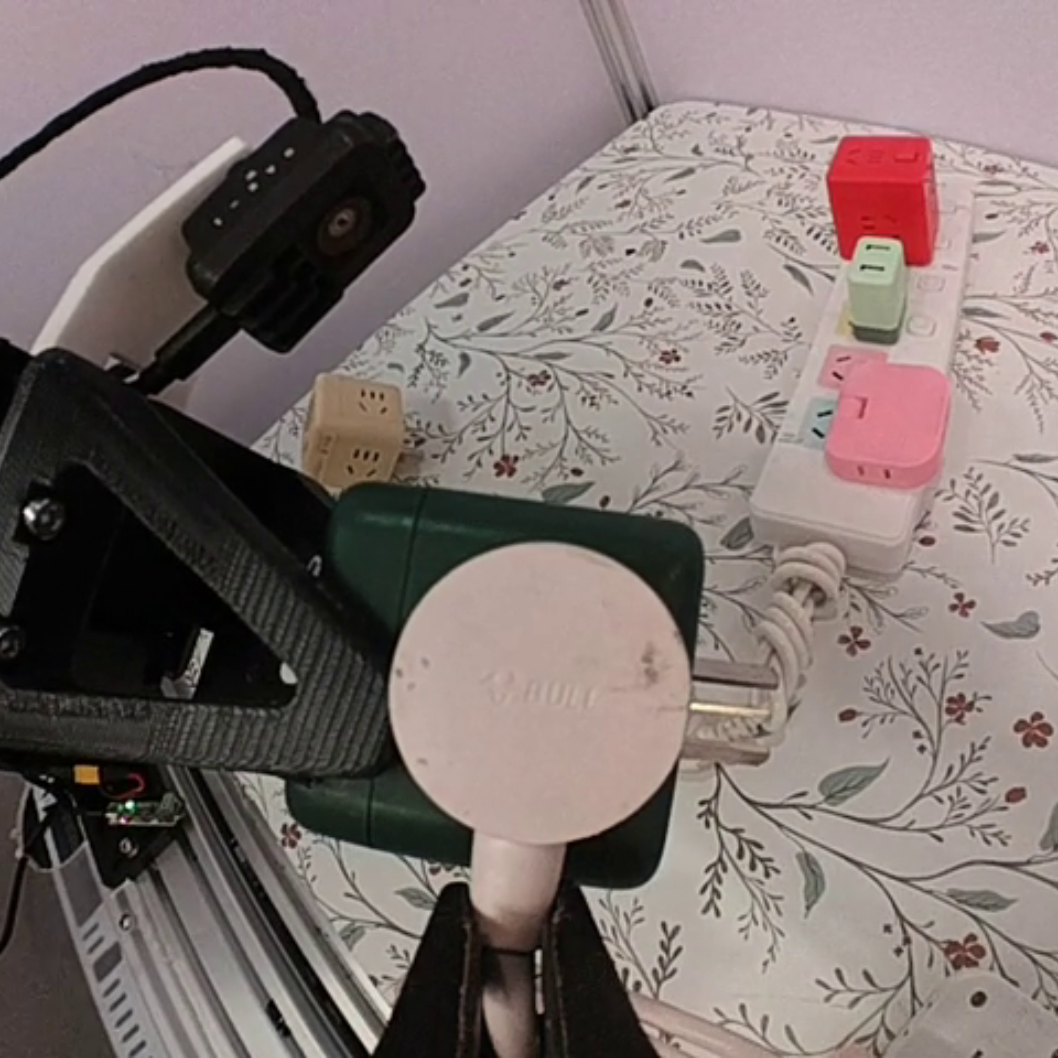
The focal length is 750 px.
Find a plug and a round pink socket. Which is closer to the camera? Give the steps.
Plug: at (891, 408), depth ≈ 31.6 cm
Round pink socket: at (538, 673), depth ≈ 8.7 cm
Comparison: 8.7 < 31.6
Closer: round pink socket
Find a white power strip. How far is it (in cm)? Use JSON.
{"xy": [803, 505], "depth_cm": 32.8}
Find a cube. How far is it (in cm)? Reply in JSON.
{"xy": [882, 188], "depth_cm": 35.5}
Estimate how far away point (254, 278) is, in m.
0.14
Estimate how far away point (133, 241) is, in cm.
13.9
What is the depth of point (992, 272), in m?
0.40
